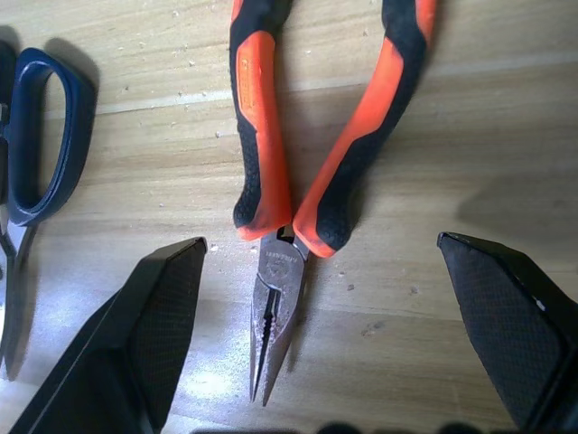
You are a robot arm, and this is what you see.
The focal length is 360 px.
As far as I can tell, the pliers located at 263,136 are 11 cm from the camera.
Seen from the camera, the spot at 554,44 lies at a depth of 10 cm.
The distance from the camera to the spot at 369,372 is 13 cm.
